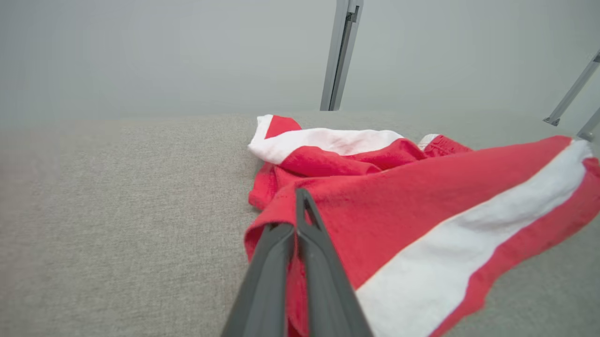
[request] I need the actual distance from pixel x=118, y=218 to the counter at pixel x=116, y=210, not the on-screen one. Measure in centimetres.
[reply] 1
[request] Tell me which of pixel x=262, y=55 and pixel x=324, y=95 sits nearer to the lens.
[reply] pixel x=262, y=55
